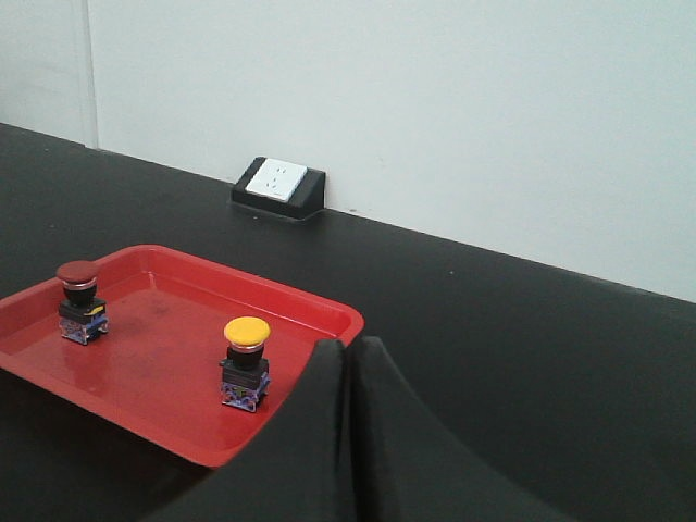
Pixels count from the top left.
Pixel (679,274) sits 79.4 centimetres from the camera.
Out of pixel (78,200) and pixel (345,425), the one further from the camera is pixel (78,200).
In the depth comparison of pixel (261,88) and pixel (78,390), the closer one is pixel (78,390).
